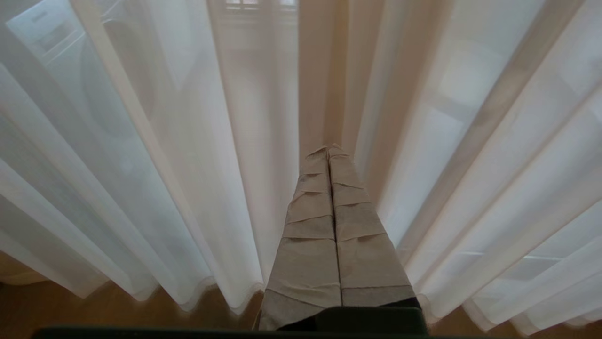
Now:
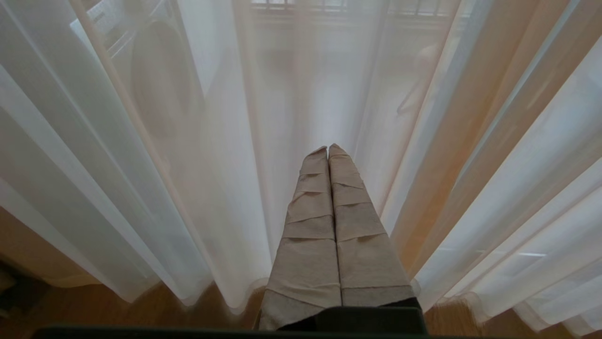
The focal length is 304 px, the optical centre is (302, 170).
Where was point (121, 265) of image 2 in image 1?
[70, 262]
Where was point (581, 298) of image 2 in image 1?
[523, 297]
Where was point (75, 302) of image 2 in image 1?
[28, 299]
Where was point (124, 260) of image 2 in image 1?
[72, 256]
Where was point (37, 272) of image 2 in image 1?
out of view
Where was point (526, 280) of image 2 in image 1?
[466, 280]
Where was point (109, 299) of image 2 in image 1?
[62, 296]
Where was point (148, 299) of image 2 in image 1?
[102, 295]
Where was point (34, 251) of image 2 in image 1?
out of view
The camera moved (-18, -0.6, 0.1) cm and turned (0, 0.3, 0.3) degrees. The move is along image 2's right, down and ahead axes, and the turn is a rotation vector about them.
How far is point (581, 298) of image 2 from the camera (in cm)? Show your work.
Same point in image 1: (523, 297)
Lens distortion: small
With the camera's turn undone = (523, 297) rotated by (0, -0.3, -0.3) degrees = (521, 295)
Shift in x = 521 − 581 = -60 px
Pixels from centre = 521 − 302 = 219 px
Depth = (focal length × move right − pixels from centre × move ahead) ÷ shift = (304 × (-18) − 219 × 0.1) ÷ (-60) = (-5472 − 21.9) ÷ (-60) = -5493.9 ÷ (-60) = 91.6 cm
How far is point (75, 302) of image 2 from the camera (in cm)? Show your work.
Same point in image 1: (28, 299)
Lens distortion: small
With the camera's turn undone = (28, 299) rotated by (0, -0.3, -0.3) degrees = (26, 301)
Shift in x = 26 − 75 = -49 px
Pixels from centre = 26 − 302 = -276 px
Depth = (focal length × move right − pixels from centre × move ahead) ÷ shift = (304 × (-18) − (-276) × 0.1) ÷ (-49) = (-5472 − (-27.6)) ÷ (-49) = -5444.4 ÷ (-49) = 111.1 cm
